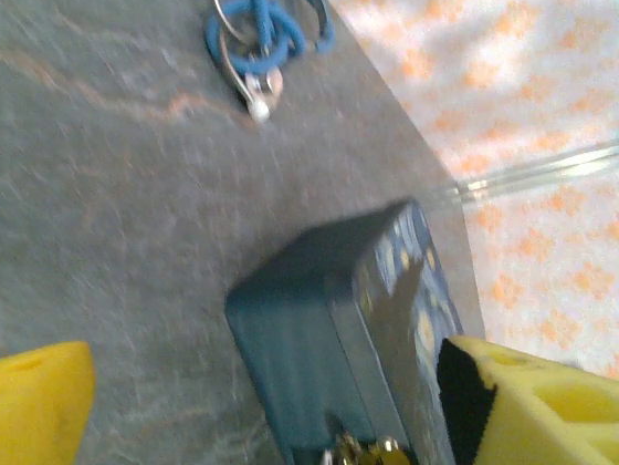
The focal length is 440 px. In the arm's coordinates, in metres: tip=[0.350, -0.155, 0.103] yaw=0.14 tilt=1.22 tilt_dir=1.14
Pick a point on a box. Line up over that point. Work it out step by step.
Box: pixel (321, 344)
Spot straight below the gripper: (41, 379)
Offset right in the picture ≈ 0.090 m
Offset up in the picture ≈ 0.017 m
Picture right, in the arm's axes = (cos(yaw), sin(yaw)) = (cos(0.14), sin(0.14)) = (0.990, 0.140)
Picture up, in the arm's axes = (-sin(yaw), cos(yaw)) = (-0.140, 0.990)
Move = offset right × picture right + offset up × picture up = 0.090 × (0.990, 0.140) + 0.017 × (-0.140, 0.990) = (0.087, 0.029) m
Target = tip + move = (0.350, -0.155) + (0.087, 0.029) = (0.437, -0.126) m
Length of the move = √(0.087² + 0.029²) = 0.092 m
Lined up to begin with (within 0.02 m)? 0.092 ≥ 0.02, so no
